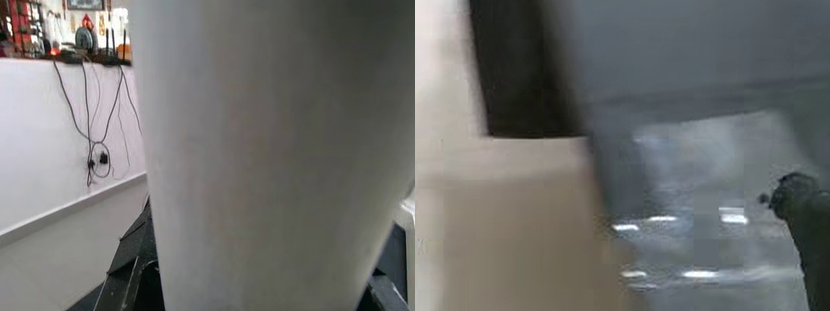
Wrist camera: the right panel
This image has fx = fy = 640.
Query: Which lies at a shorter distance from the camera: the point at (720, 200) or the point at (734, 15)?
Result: The point at (720, 200)
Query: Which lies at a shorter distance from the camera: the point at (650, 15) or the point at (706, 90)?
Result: The point at (706, 90)
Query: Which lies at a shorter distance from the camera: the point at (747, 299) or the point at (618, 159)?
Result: The point at (747, 299)
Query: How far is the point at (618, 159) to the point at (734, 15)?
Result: Approximately 12.0 centimeters
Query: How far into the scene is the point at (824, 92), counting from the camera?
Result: Approximately 26.9 centimeters
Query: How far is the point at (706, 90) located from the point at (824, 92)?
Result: Approximately 4.7 centimeters
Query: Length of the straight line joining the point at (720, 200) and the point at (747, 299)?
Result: Approximately 4.0 centimeters
